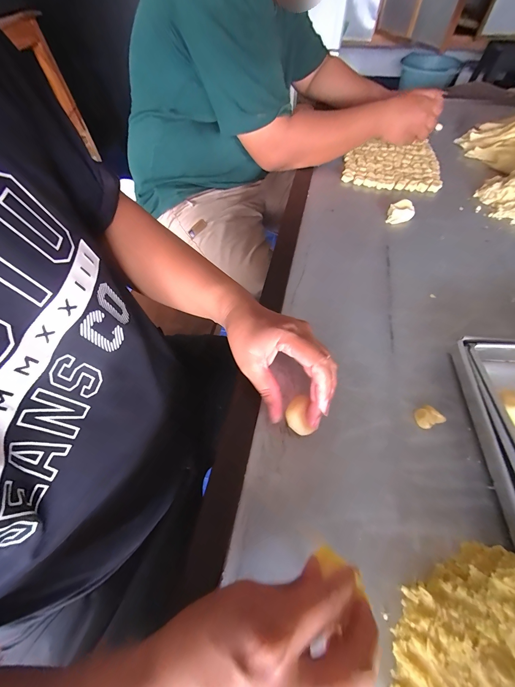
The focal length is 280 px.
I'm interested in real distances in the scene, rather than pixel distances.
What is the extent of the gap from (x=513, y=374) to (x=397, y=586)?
29.0 cm

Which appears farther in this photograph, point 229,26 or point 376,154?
point 376,154

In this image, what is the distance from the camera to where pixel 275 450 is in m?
0.301

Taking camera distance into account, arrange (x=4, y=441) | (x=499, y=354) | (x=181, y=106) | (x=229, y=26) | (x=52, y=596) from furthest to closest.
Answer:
1. (x=181, y=106)
2. (x=229, y=26)
3. (x=499, y=354)
4. (x=52, y=596)
5. (x=4, y=441)

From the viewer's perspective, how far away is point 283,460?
0.295 meters

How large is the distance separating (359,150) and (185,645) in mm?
859

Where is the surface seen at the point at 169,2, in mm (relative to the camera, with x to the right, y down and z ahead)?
(-147, -569, 466)

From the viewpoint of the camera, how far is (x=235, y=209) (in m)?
0.705

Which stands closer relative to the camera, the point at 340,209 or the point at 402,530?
the point at 402,530

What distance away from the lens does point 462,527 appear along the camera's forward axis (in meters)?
0.265

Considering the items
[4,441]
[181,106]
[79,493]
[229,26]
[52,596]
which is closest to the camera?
[4,441]

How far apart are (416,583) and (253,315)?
284mm

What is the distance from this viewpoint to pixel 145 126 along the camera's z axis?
642mm

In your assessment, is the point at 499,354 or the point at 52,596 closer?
the point at 52,596

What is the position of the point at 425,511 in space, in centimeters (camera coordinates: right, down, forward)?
(16.4, 16.3, 27.1)

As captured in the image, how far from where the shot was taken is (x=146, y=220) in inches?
13.83

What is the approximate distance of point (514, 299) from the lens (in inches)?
16.05

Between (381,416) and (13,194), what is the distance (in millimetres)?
374

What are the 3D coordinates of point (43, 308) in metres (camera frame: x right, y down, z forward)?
(-0.149, -0.024, 0.195)

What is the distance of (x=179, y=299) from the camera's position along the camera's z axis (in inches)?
13.50

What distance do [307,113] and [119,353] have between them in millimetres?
568

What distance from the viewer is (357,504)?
273mm

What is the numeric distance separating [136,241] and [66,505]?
0.275m
